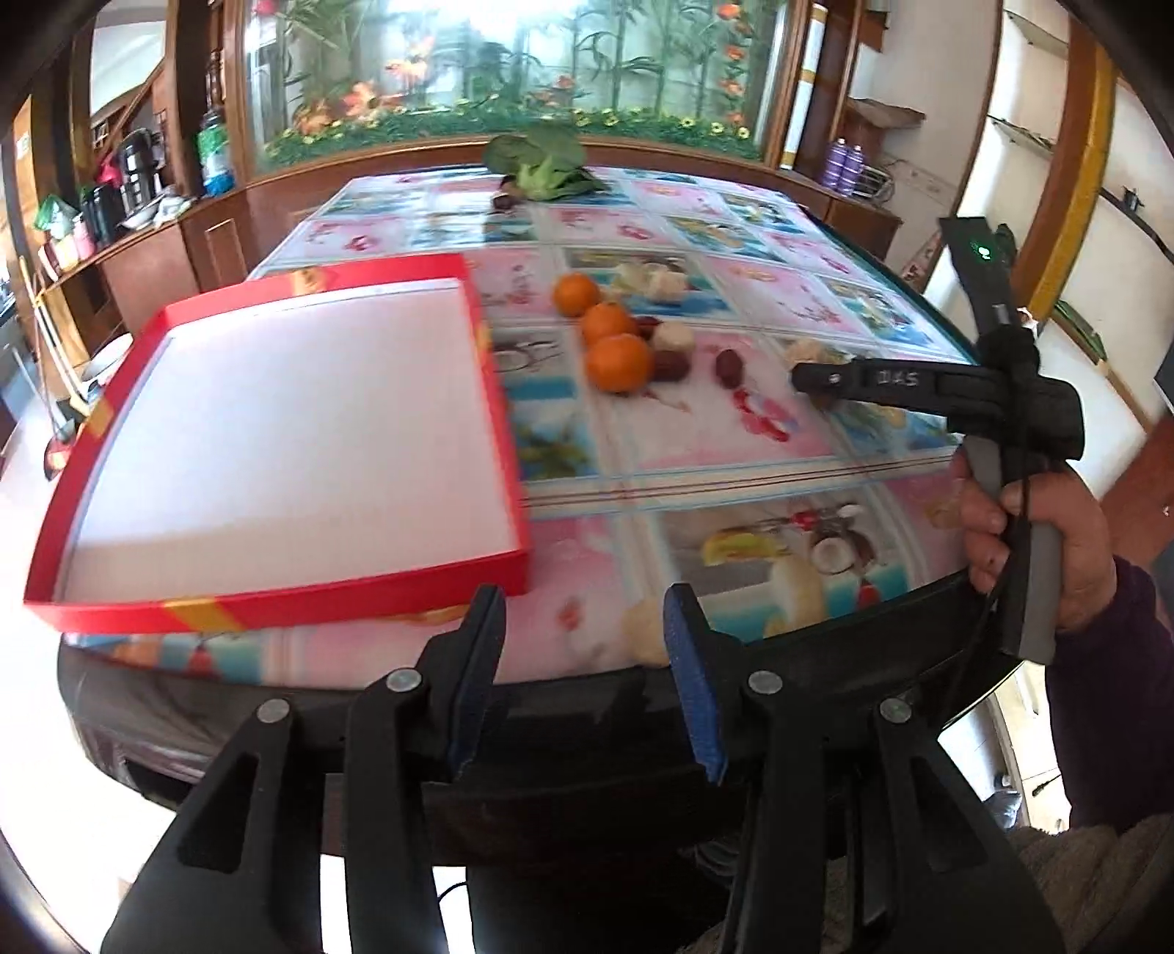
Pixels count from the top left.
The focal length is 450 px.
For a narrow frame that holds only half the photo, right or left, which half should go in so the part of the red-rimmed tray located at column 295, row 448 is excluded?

Right

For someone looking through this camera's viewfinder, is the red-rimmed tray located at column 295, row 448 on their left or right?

Left

